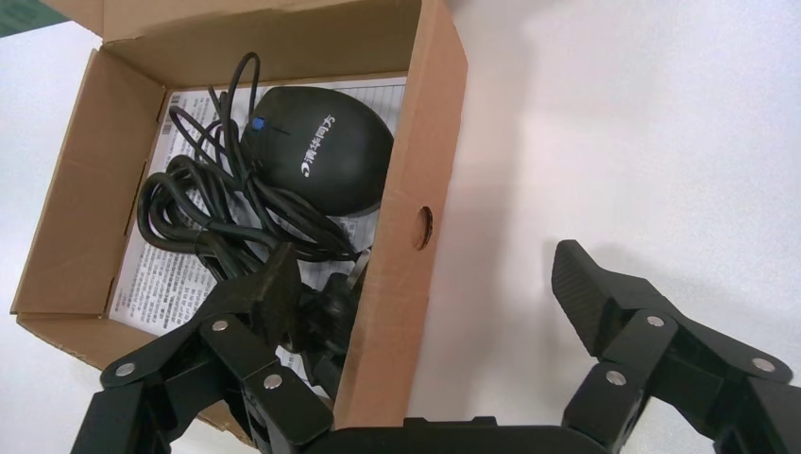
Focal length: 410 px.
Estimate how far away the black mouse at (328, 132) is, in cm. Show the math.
Physical size ≈ 5.3 cm
Endpoints: (298, 194), (347, 95)
Apparent size = √((347 − 298)² + (194 − 95)²) = 110 px
Depth = focal length × physical size ÷ apparent size = 410 × 5.3 ÷ 110 = 19.8 cm
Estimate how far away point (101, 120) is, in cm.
26.4
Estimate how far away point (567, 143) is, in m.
0.178
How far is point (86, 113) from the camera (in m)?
0.257
